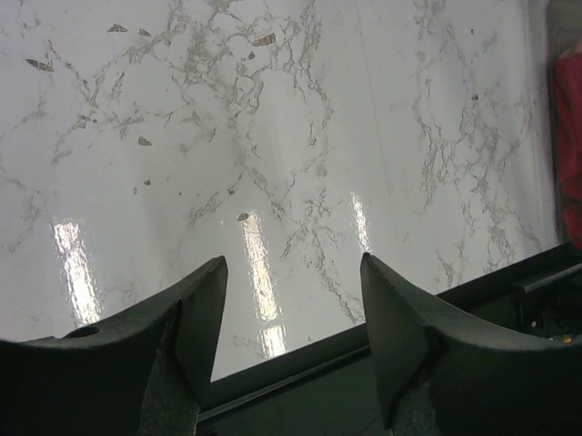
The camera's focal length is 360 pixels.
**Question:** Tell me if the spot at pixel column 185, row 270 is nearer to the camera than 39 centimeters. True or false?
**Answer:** true

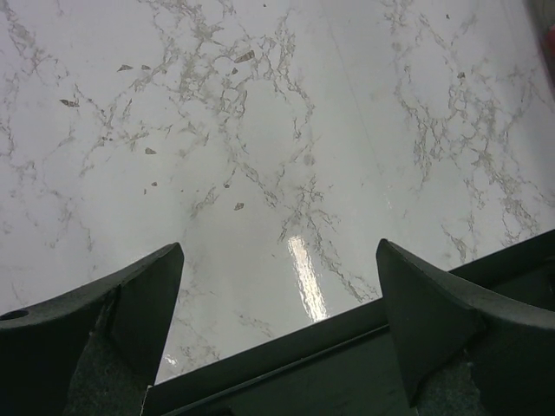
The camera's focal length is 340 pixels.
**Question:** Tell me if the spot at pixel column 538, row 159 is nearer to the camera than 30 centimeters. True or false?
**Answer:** false

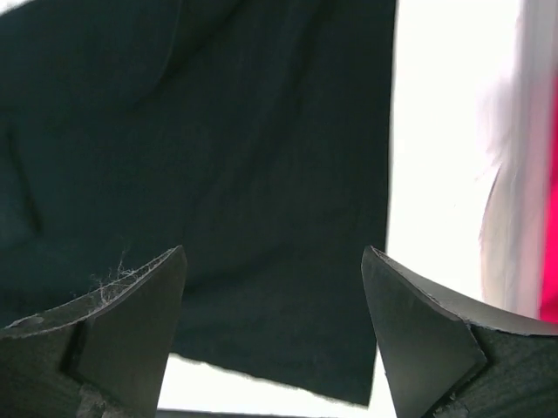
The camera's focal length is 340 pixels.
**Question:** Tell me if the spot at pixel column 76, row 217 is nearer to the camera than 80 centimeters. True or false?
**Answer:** true

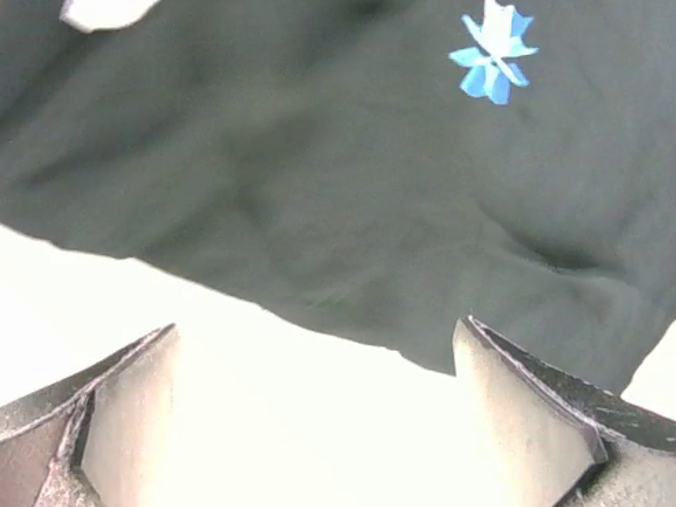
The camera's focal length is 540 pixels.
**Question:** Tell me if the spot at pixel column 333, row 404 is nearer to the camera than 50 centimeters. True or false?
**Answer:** true

